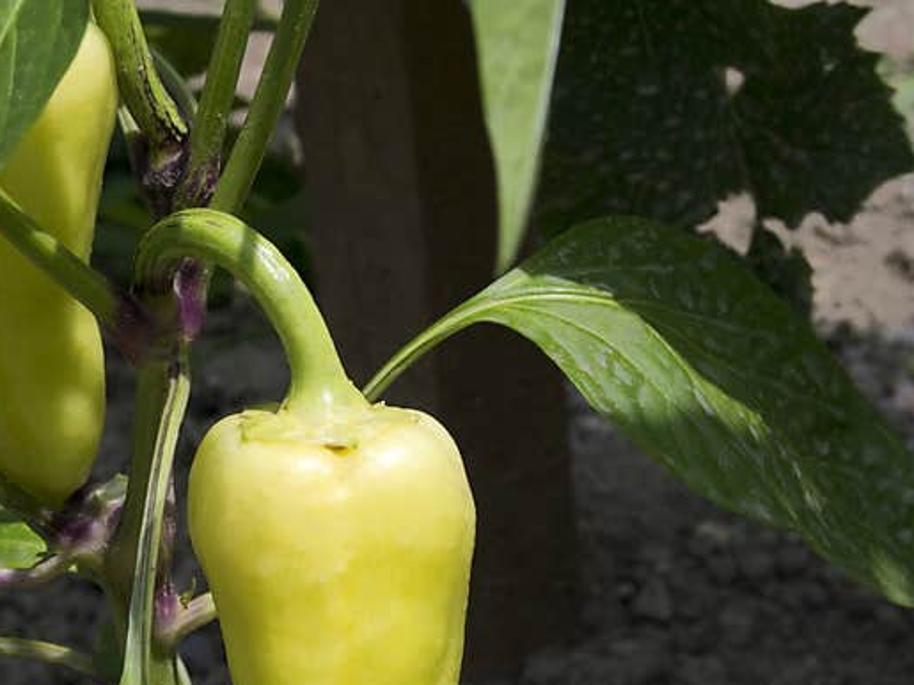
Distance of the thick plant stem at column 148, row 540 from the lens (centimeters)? 58.1
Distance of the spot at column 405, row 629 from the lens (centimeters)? 54.0
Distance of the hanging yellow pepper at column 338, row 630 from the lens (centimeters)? 53.5
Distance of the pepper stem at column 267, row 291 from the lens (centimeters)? 54.1
